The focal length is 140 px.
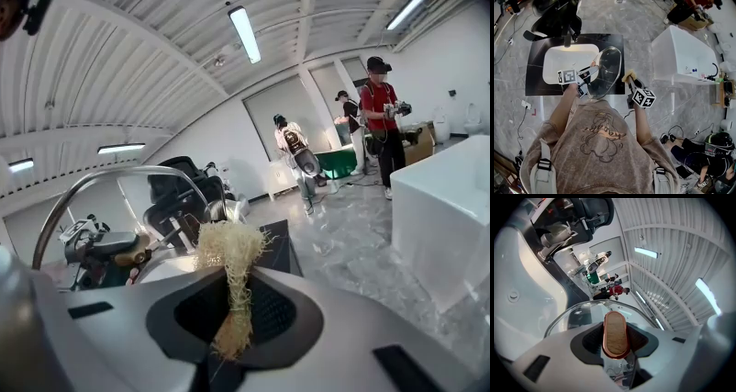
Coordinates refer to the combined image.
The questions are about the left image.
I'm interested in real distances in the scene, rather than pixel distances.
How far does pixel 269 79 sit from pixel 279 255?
397.3 centimetres

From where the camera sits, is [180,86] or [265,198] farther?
[265,198]

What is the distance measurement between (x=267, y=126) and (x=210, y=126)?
1.508 m

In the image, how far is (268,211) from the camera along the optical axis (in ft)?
8.804

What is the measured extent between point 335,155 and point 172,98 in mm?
3524

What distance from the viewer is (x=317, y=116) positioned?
292.2cm

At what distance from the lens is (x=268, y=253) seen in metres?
0.339

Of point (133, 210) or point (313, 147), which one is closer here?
point (313, 147)

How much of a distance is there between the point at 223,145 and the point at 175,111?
4.905ft

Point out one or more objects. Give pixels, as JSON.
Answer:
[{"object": "scrubber", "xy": [230, 247]}]

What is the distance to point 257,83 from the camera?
2.906m

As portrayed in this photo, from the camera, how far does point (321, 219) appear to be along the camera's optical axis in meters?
1.658

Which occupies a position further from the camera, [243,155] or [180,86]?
[243,155]

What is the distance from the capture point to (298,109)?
117.49 inches

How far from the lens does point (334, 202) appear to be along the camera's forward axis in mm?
1875

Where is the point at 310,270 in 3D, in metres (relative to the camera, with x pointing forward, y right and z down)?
(1.055, 0.573, 0.643)

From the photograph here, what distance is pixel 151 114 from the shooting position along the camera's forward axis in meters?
2.476

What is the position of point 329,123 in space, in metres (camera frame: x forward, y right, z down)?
(2.828, 2.036, -1.740)
